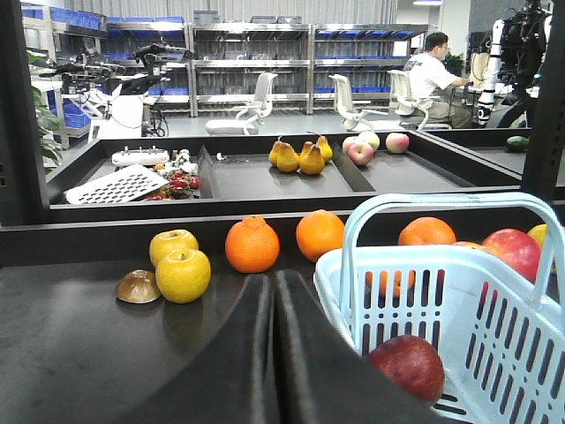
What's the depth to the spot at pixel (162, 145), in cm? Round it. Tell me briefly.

Looks like 150 centimeters.

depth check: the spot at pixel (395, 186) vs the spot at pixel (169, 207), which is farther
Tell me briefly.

It's the spot at pixel (395, 186).

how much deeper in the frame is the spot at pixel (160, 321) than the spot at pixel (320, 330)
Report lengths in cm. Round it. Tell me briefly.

The spot at pixel (160, 321) is farther by 52 centimeters.

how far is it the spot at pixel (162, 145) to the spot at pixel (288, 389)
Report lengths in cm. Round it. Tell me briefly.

They're about 149 centimeters apart.

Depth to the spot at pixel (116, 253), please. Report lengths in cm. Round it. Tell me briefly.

Roughly 78 centimeters from the viewpoint.

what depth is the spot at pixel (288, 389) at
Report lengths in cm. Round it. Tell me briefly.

Approximately 7 centimeters.

